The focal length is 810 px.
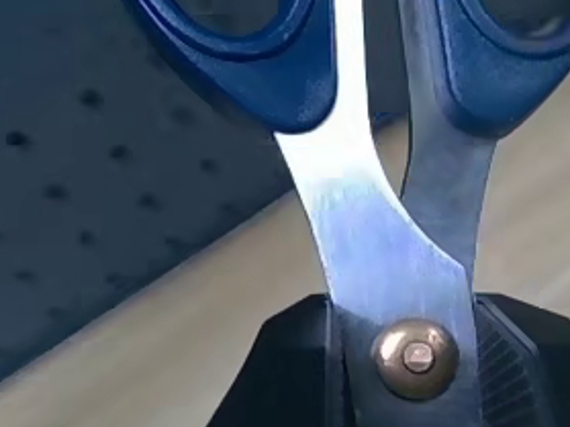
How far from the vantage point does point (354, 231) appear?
3.69 inches

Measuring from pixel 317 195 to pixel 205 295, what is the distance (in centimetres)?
21.2

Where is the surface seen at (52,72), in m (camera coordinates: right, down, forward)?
(-0.066, -0.040, 0.236)

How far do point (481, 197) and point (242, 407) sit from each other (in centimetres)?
4.1

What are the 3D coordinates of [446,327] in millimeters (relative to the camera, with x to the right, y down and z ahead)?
(18, 13, 91)

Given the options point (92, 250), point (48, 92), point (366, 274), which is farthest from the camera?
point (92, 250)

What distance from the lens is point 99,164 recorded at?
0.871ft

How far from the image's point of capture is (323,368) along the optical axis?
77mm

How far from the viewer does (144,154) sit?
272 mm

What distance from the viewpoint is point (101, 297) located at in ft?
0.995

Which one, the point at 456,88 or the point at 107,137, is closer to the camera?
the point at 456,88

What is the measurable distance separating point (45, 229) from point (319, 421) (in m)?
0.217

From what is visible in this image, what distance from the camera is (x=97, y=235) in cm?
28.4

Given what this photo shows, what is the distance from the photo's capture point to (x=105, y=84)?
0.248m

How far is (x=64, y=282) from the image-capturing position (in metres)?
0.290

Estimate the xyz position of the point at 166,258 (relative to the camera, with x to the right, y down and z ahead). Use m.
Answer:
(-0.044, 0.017, 0.308)

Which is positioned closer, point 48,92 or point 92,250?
point 48,92

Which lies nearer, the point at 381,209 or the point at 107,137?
the point at 381,209

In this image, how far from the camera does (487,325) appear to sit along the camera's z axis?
87 mm

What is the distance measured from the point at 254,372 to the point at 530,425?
1.04 inches

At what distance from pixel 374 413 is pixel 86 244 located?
0.210 metres

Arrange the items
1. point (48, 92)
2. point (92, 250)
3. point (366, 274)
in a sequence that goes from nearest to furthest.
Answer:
point (366, 274) → point (48, 92) → point (92, 250)

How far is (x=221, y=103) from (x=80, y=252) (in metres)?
0.201
